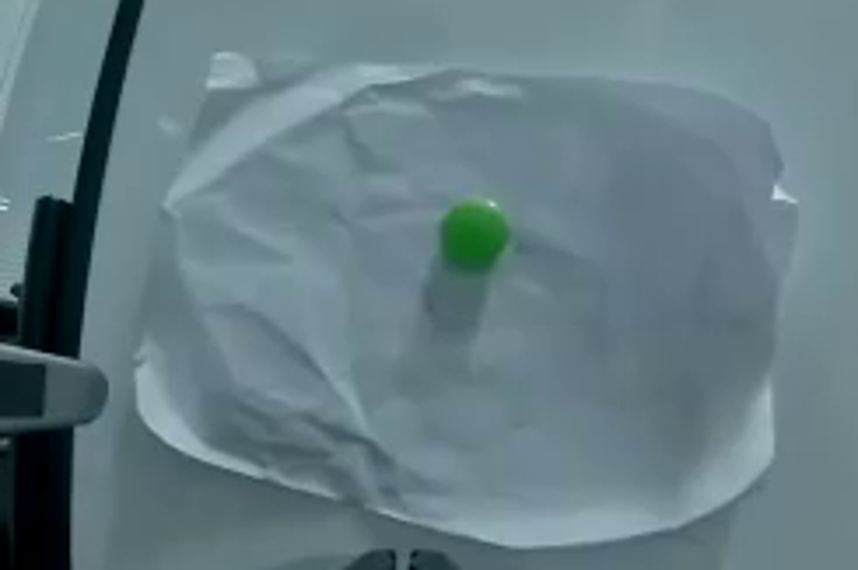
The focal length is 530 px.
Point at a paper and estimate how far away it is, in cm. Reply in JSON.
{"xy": [583, 393], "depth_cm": 21.1}
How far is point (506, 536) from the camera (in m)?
0.207
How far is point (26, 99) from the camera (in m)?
1.349
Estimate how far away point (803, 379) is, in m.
0.193
